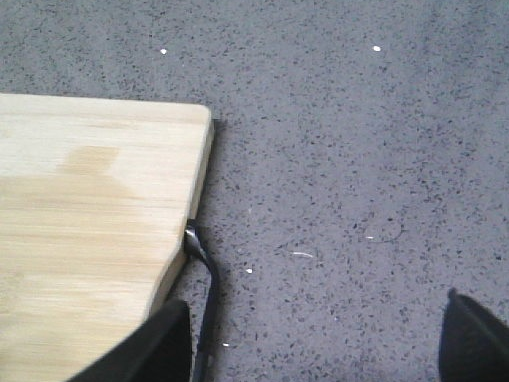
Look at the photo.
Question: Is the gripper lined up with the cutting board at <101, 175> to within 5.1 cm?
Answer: No.

